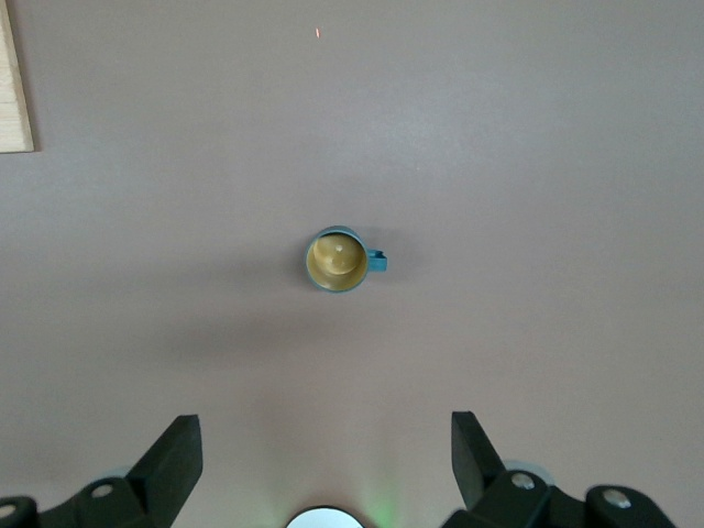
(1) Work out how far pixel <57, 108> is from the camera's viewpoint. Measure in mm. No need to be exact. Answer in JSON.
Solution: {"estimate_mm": 595}
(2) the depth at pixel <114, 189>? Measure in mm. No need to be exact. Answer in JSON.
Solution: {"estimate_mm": 616}
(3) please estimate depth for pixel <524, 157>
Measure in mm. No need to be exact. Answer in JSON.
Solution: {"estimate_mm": 607}
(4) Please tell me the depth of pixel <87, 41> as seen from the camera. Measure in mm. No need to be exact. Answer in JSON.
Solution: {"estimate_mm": 579}
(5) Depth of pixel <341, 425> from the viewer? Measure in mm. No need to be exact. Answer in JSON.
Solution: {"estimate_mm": 683}
